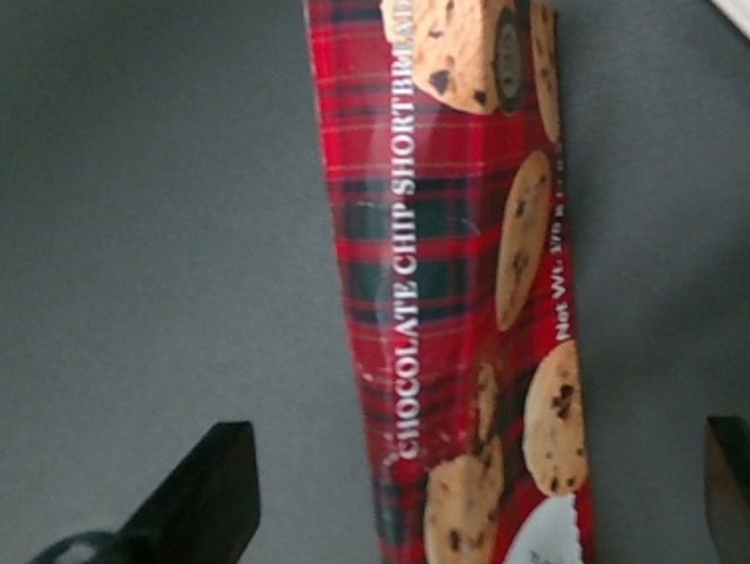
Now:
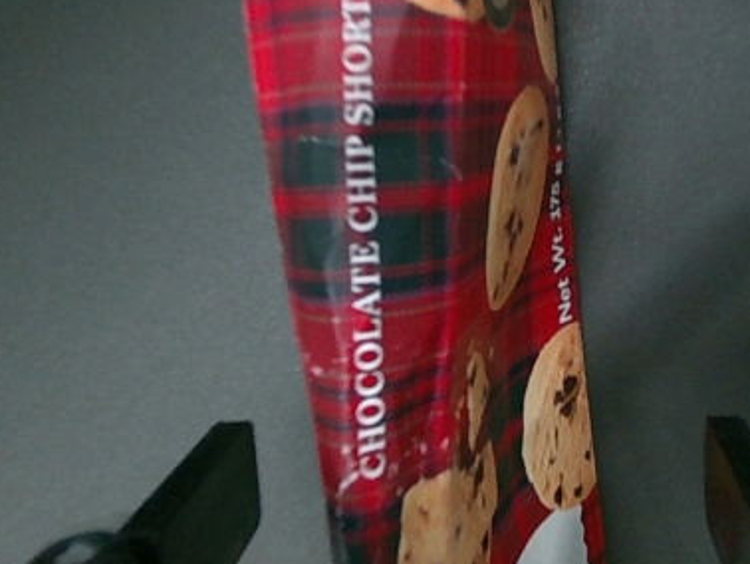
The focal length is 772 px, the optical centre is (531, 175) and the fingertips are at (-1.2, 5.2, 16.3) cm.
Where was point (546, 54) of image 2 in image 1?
[549, 120]
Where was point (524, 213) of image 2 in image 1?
[529, 251]
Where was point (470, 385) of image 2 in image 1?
[481, 390]
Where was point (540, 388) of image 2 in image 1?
[540, 394]
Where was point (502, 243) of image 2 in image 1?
[510, 278]
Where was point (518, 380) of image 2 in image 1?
[521, 387]
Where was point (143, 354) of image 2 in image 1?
[207, 358]
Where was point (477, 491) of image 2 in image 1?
[485, 474]
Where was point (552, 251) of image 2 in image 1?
[552, 280]
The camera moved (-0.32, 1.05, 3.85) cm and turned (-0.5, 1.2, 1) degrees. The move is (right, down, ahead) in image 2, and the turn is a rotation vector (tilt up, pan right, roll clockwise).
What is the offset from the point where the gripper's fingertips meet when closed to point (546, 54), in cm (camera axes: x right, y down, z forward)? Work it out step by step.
In image 1: (549, 120)
Lens distortion: small
Without the rotation = (549, 120) rotated by (0.5, -1.2, -1) degrees = (532, 113)
Parallax in y = 113 - 54 = 59 px
Pixels from centre = 113 - 175 = -62 px
Depth = (focal length · move down - pixels from centre · move ahead) / parallax = (772 · 1.05 - (-62) · 3.85) / 59 = (810.6 - (-238.7)) / 59 = 1049.3 / 59 = 17.8 cm
Right of the camera = (x - centre x) · depth / focal length = (546 - 531) · 17.8 / 772 = 0.3 cm
Down from the camera = (y - centre y) · depth / focal length = (54 - 175) · 17.8 / 772 = -2.8 cm
Offset = (right, down, depth) - fingertips = (0.3, -2.8, 17.8) - (-1.2, 5.2, 16.3) = (1.5, -8.0, 1.5) cm
Between the fingers? no
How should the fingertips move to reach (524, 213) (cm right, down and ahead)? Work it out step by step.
In image 1: (529, 251)
Lens distortion: small
Without the rotation = (529, 251) rotated by (0.5, -1.2, -1) degrees = (514, 244)
Parallax in y = 244 - 213 = 31 px
Pixels from centre = 244 - 175 = 69 px
Depth = (focal length · move down - pixels from centre · move ahead) / parallax = (772 · 1.05 - 69 · 3.85) / 31 = (810.6 - 265.65) / 31 = 544.95 / 31 = 17.6 cm
Right of the camera = (x - centre x) · depth / focal length = (524 - 531) · 17.6 / 772 = -0.2 cm
Down from the camera = (y - centre y) · depth / focal length = (213 - 175) · 17.6 / 772 = 0.9 cm
Offset = (right, down, depth) - fingertips = (-0.2, 0.9, 17.6) - (-1.2, 5.2, 16.3) = (1.0, -4.3, 1.3) cm
Between the fingers? no
